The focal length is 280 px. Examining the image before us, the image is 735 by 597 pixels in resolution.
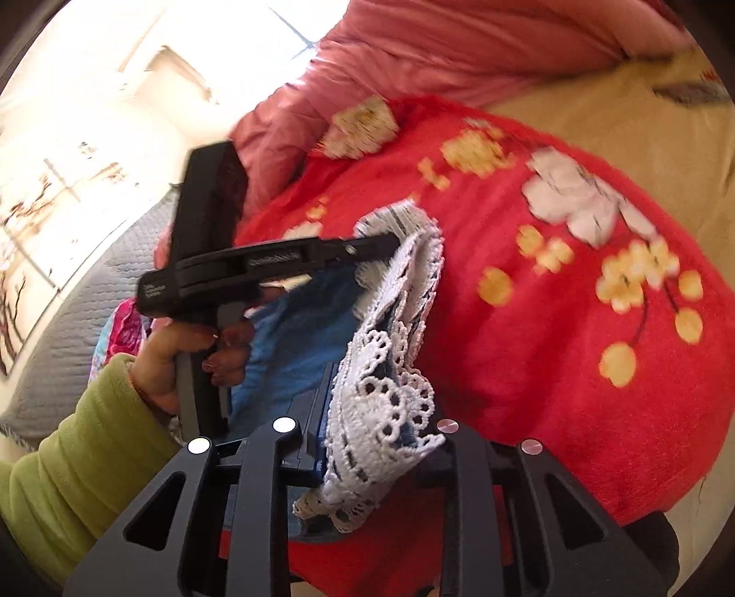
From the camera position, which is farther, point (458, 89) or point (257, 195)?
point (257, 195)

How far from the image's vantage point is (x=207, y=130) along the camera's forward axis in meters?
2.258

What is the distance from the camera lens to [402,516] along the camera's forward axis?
9.8cm

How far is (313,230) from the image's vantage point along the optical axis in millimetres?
421

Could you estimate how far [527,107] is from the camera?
0.248 metres

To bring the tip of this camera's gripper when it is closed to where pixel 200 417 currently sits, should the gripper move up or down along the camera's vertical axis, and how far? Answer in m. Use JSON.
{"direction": "down", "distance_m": 0.040}

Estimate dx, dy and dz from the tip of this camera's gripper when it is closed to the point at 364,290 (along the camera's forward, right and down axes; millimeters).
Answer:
(63, -1, -45)

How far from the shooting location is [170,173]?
1934 mm

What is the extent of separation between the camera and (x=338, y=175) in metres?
0.511

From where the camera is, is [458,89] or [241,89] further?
[241,89]

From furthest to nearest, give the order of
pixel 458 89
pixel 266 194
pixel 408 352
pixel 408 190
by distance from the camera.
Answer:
pixel 266 194, pixel 458 89, pixel 408 190, pixel 408 352

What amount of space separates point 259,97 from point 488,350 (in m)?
3.048

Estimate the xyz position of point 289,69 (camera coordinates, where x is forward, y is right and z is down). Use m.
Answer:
(1.980, -0.738, -2.269)

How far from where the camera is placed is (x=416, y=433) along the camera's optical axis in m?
0.070

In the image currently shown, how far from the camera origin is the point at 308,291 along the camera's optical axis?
222mm

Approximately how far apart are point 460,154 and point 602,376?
24.5cm

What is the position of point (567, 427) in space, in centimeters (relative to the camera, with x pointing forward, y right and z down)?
(7.4, 7.2, 4.4)

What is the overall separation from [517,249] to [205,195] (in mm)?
184

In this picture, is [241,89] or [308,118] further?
[241,89]

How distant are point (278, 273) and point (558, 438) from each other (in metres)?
0.145

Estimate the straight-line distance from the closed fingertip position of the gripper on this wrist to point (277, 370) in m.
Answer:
0.107

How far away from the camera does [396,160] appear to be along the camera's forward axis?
0.348 m

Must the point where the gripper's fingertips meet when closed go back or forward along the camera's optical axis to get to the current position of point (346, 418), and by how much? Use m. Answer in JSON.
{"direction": "back", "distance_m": 0.054}

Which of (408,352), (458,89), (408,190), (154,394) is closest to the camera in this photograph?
(408,352)

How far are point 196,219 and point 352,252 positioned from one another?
3.93 inches

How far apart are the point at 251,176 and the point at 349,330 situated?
60.3cm

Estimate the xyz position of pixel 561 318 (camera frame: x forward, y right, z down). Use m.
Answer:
(0.100, 0.085, 0.007)
